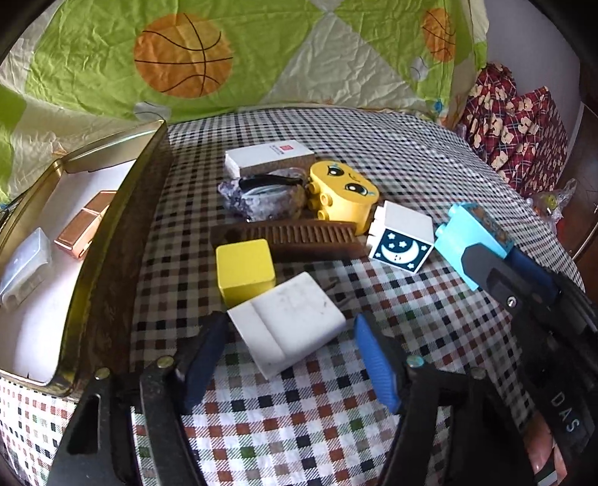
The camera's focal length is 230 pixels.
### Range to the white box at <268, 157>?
7.7 inches

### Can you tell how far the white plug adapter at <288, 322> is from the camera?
4.0 inches

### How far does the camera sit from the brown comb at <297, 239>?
5.6 inches

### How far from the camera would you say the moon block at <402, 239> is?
5.4 inches

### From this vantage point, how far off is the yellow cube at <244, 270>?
4.6 inches

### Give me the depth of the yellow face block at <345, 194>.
6.2 inches

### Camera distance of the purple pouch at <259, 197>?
5.9 inches

